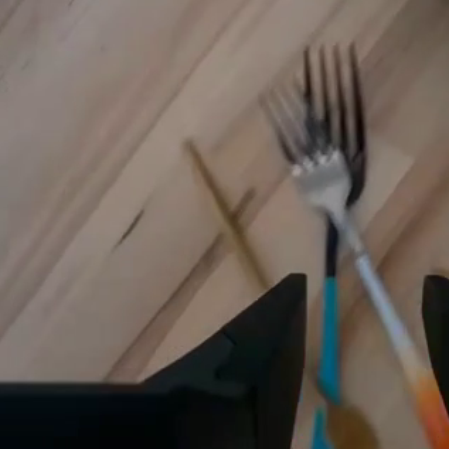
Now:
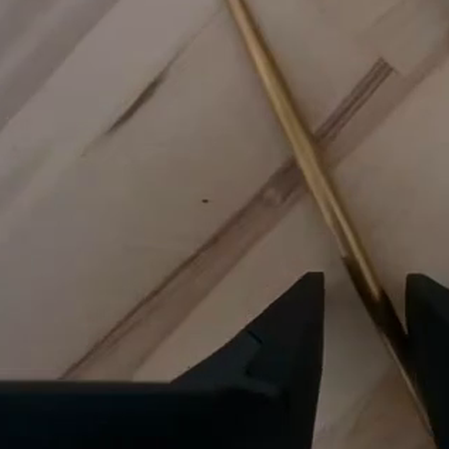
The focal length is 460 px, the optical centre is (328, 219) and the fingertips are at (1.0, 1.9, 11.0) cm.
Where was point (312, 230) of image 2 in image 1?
[232, 275]
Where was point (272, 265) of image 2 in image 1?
[210, 302]
